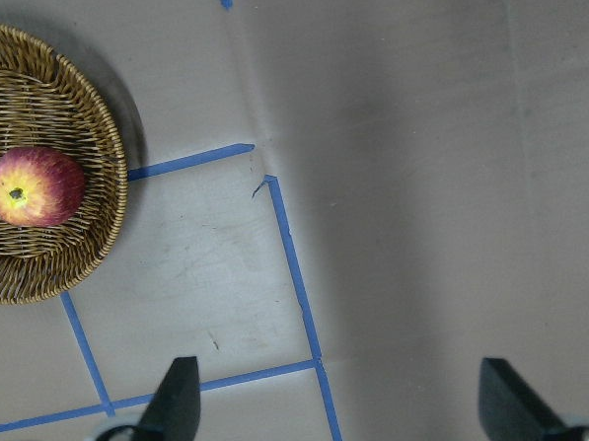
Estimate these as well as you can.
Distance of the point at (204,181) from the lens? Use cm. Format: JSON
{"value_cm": 44.1}
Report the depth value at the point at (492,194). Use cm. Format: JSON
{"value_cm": 44.3}
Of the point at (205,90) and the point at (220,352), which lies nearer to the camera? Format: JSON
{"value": "point at (205,90)"}
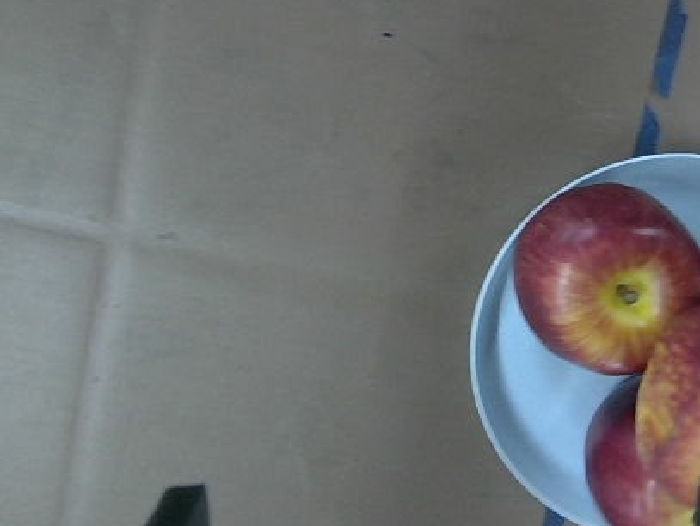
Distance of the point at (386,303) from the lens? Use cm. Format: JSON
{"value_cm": 38.0}
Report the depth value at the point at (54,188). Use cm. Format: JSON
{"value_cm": 38.0}
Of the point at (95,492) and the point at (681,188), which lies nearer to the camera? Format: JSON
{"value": "point at (681,188)"}
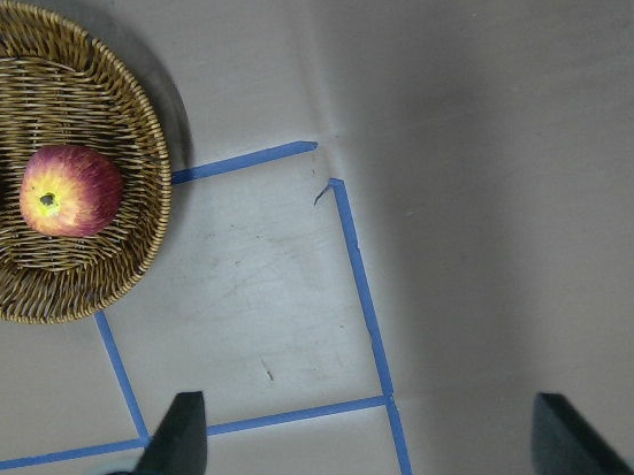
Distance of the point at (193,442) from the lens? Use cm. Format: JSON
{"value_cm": 12.8}
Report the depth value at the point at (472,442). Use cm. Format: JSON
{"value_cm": 49.4}
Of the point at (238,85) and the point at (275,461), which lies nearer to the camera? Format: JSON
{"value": "point at (238,85)"}
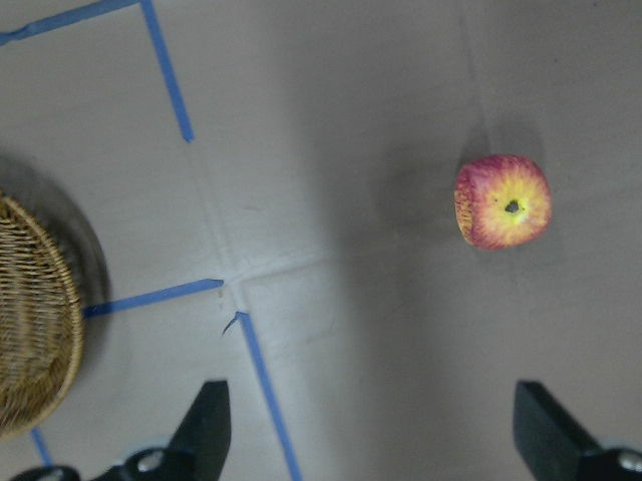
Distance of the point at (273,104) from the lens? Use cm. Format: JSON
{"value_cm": 36.8}
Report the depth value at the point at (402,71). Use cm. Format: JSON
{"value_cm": 35.8}
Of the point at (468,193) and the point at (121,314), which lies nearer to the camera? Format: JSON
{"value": "point at (468,193)"}
